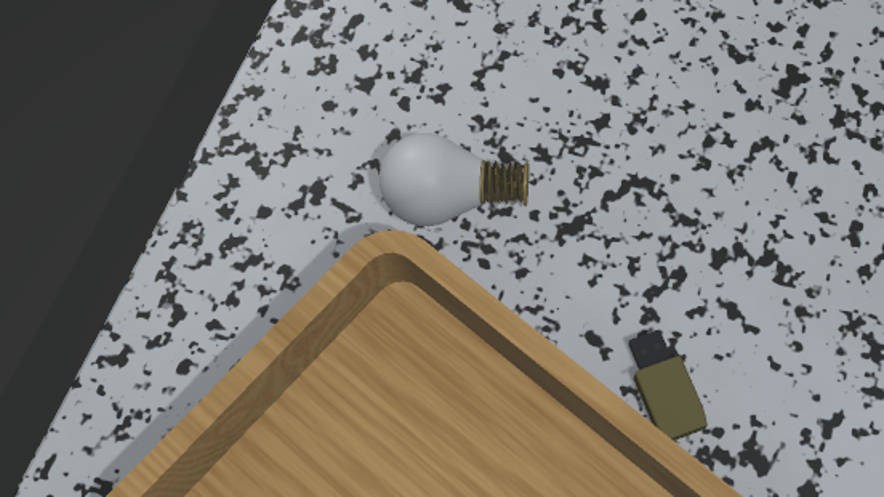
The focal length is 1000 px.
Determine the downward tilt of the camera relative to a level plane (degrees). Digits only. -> 67
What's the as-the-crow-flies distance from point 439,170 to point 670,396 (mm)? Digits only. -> 113
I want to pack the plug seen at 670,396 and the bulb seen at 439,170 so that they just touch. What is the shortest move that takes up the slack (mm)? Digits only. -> 62
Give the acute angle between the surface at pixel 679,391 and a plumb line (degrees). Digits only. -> 90
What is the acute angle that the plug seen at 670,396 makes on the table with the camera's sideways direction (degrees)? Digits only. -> 72
